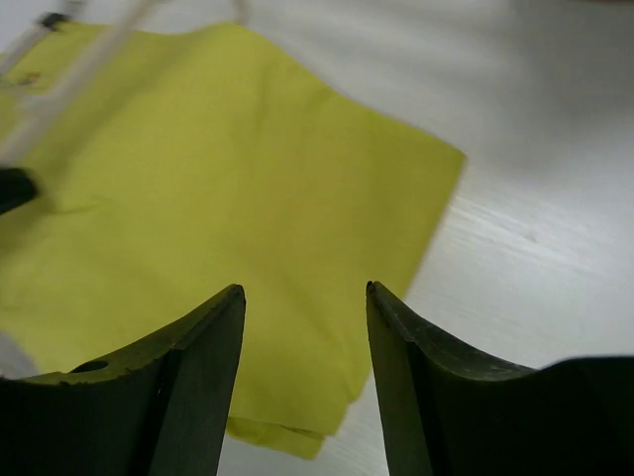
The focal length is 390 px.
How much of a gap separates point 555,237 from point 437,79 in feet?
0.527

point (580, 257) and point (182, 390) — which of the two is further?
point (580, 257)

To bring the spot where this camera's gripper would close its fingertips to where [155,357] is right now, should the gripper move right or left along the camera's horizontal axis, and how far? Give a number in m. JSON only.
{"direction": "left", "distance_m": 0.028}

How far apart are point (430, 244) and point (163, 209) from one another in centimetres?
23.0

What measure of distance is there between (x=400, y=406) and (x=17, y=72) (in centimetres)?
52.4

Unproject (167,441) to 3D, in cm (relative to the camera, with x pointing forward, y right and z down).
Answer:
(7.3, -2.9, 3.8)

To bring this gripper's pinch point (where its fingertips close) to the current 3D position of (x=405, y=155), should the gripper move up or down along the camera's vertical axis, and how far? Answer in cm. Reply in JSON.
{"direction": "up", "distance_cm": 9.1}

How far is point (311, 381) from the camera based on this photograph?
314 millimetres

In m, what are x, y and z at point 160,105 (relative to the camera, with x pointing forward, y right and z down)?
(0.359, -0.146, -0.125)

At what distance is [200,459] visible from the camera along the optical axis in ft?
0.304

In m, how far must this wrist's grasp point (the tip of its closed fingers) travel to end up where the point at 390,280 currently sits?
0.180

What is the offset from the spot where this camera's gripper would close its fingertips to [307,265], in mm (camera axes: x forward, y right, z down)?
(180, -4, 1)

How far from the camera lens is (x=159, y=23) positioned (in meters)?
0.401

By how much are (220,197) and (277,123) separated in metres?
0.084

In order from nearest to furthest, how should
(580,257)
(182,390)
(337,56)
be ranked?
(182,390) → (580,257) → (337,56)

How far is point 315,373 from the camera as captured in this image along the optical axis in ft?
1.032

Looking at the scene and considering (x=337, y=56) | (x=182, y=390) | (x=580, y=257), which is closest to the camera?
(x=182, y=390)

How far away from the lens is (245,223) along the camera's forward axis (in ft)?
1.102

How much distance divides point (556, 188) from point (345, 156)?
0.553ft

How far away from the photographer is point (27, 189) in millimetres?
235

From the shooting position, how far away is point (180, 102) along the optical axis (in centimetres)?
35.9

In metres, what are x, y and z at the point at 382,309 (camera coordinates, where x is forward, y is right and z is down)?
(0.112, 0.018, 0.020)

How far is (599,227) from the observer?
0.291 metres

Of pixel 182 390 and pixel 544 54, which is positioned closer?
pixel 182 390

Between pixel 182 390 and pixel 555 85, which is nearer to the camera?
pixel 182 390

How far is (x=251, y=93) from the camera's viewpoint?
360 millimetres

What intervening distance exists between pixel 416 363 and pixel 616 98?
33.6 cm
